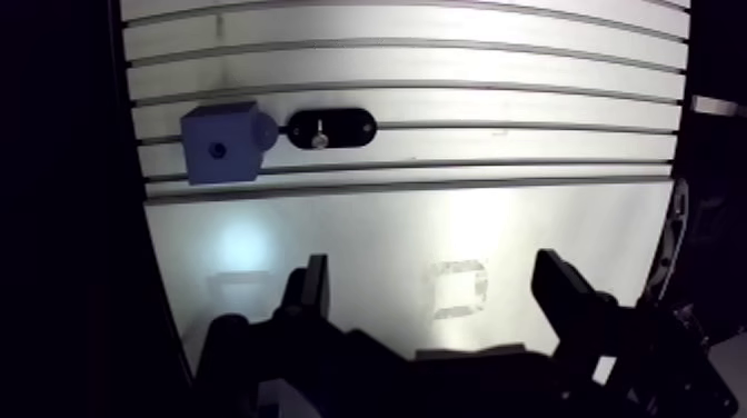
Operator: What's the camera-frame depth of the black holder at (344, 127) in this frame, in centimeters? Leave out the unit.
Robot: 48.7
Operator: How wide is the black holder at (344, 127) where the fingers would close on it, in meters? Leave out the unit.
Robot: 0.044
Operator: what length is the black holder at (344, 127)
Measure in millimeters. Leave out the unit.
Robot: 111
